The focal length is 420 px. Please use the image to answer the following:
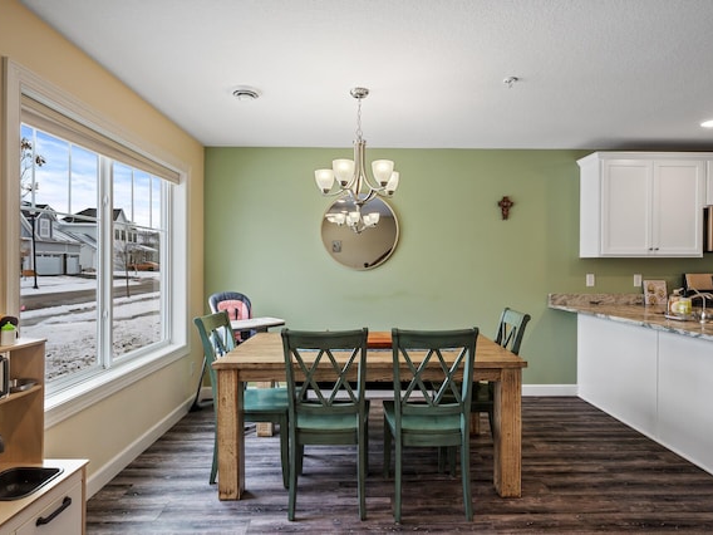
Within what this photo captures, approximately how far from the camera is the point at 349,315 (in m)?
4.18

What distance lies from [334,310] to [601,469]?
248 centimetres

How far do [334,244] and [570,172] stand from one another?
2450mm

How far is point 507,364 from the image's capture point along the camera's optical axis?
2349 millimetres

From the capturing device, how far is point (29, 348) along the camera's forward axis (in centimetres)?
171

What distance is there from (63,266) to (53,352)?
478 millimetres

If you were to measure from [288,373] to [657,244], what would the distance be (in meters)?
3.63

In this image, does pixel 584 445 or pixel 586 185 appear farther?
pixel 586 185

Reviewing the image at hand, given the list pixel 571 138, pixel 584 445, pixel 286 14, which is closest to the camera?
pixel 286 14

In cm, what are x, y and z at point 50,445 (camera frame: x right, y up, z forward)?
(-152, -88, 213)

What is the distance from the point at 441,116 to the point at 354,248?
1.49 m

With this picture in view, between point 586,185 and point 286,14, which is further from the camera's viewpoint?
point 586,185

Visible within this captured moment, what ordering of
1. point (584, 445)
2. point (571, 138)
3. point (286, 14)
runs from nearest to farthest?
point (286, 14)
point (584, 445)
point (571, 138)

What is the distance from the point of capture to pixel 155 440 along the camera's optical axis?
315cm

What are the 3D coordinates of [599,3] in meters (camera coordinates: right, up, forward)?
(1.07, 1.17, 1.85)

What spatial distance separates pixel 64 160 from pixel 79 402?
4.45ft

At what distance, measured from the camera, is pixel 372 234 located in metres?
4.15

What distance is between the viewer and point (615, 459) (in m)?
2.85

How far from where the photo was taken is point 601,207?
3845mm

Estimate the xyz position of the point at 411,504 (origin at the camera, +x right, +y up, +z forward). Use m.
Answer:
(0.30, -1.29, 2.31)

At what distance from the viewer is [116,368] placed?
9.39ft

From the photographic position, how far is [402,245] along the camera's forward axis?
417 cm

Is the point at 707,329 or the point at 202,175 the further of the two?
the point at 202,175
